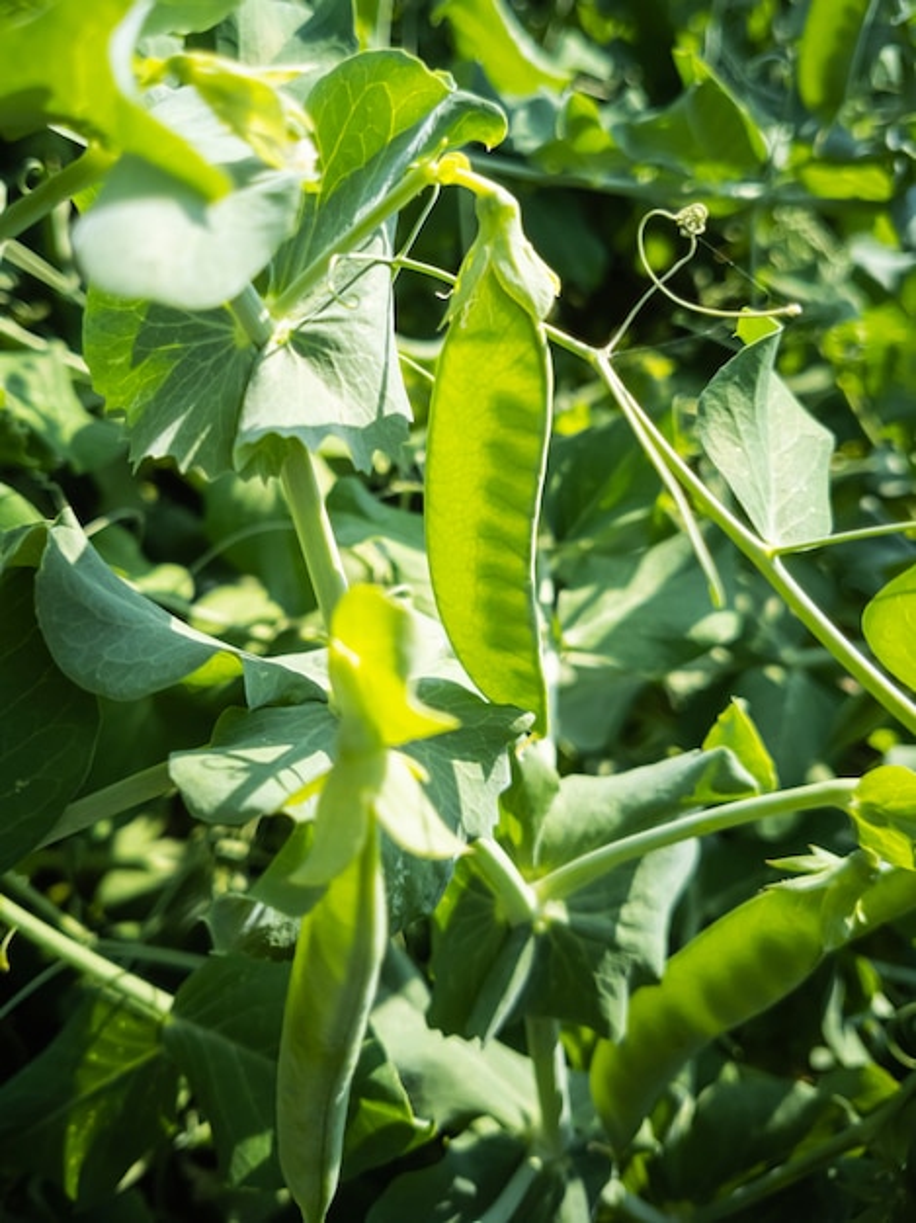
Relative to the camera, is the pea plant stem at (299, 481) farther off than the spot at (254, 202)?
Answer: Yes
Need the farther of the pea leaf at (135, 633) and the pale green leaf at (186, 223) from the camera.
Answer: Farther: the pea leaf
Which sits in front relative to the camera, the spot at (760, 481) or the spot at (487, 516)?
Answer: It's the spot at (487, 516).
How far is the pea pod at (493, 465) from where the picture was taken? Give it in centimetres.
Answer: Close to 28.6 cm.
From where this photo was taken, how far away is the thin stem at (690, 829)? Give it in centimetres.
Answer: It's about 31.6 cm away.
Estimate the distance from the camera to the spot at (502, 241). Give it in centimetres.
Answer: I'd say 27.7 cm.
